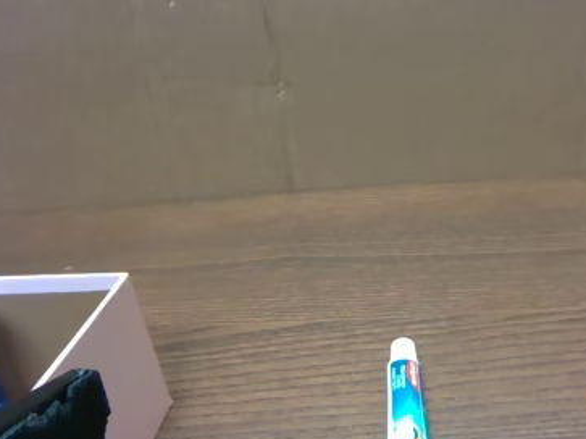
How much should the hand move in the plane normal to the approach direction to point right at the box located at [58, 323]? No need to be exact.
It's 18 centimetres left and 13 centimetres down.

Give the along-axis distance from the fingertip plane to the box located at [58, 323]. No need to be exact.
19 centimetres from the fingertips.

